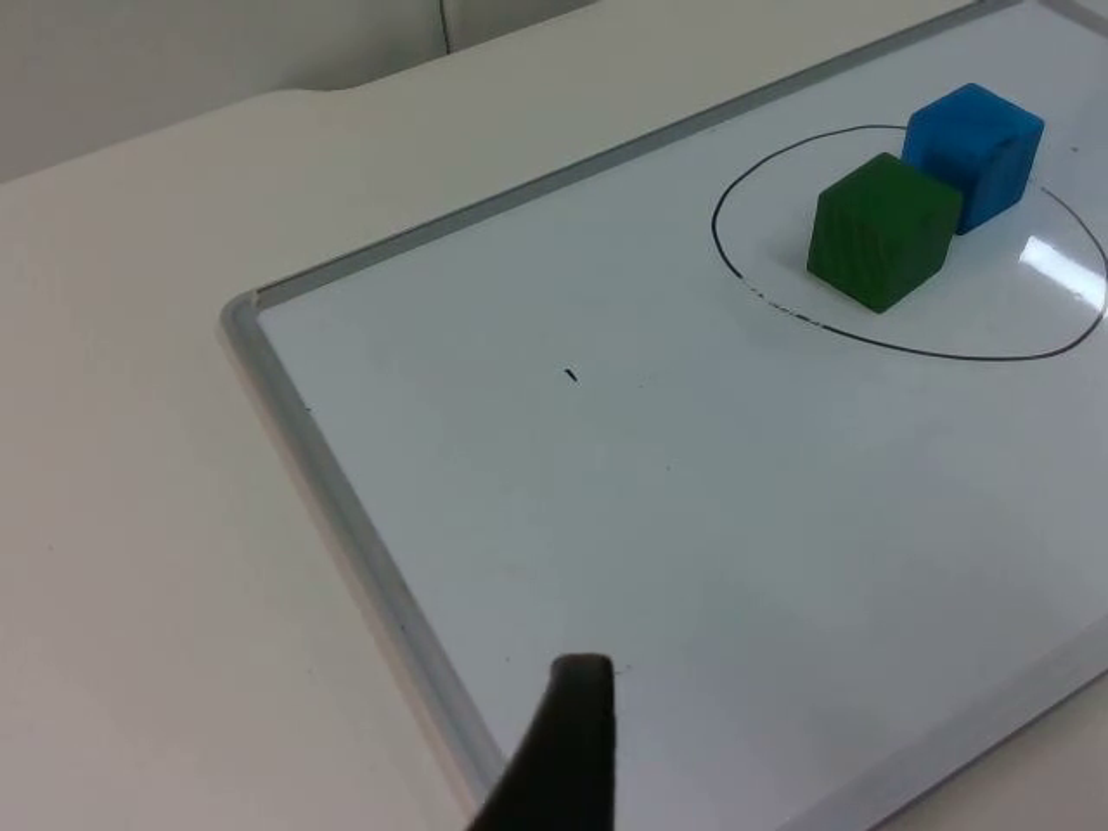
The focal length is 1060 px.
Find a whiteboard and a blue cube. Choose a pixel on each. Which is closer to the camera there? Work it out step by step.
Whiteboard: pixel (693, 521), depth ≈ 46.5 cm
Blue cube: pixel (973, 154), depth ≈ 54.3 cm
Depths: 46.5 < 54.3
Closer to the camera: whiteboard
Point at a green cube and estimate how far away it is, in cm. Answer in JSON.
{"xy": [883, 231], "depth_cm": 51.0}
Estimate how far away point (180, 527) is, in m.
0.48
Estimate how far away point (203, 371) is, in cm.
54.7
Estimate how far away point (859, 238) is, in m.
0.52
